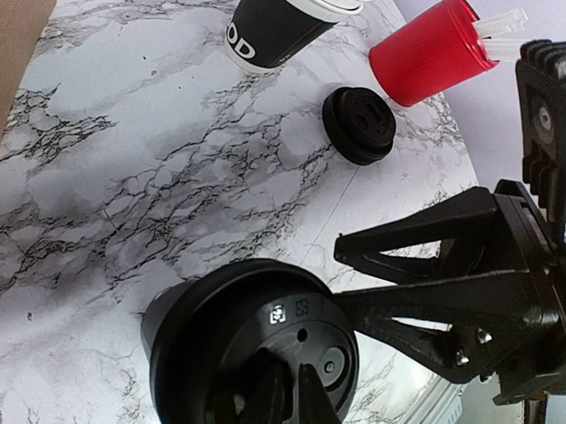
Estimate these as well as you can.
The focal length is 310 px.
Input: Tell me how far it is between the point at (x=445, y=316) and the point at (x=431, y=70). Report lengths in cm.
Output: 33.9 centimeters
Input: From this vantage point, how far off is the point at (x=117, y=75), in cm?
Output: 20.0 centimeters
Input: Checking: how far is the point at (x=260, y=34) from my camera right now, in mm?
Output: 218 millimeters
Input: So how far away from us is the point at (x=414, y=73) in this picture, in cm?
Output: 34.3 centimeters
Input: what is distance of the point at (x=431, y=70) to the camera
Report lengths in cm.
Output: 32.7 centimeters
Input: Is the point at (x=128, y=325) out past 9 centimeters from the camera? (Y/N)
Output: Y
